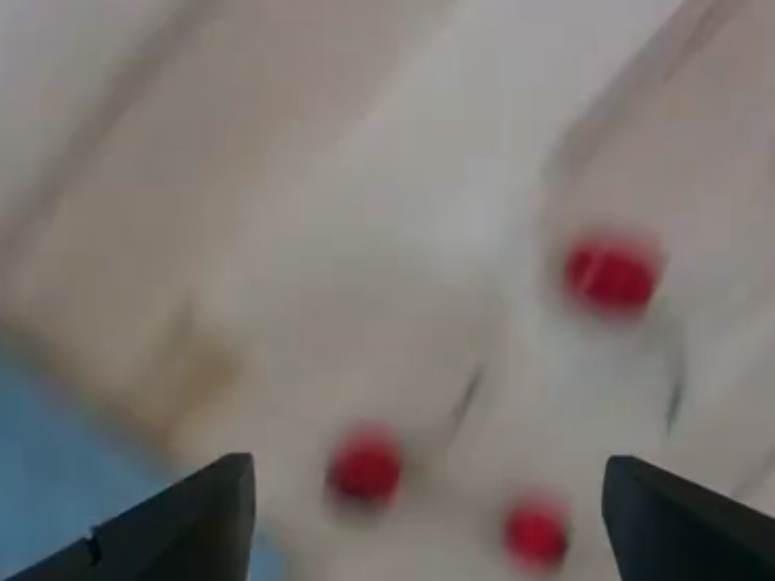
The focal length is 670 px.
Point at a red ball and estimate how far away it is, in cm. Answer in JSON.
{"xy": [362, 480], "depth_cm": 18.7}
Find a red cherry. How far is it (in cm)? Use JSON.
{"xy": [610, 265], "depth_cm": 17.6}
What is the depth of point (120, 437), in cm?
18.9
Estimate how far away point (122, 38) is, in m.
0.169
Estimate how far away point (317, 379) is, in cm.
19.2
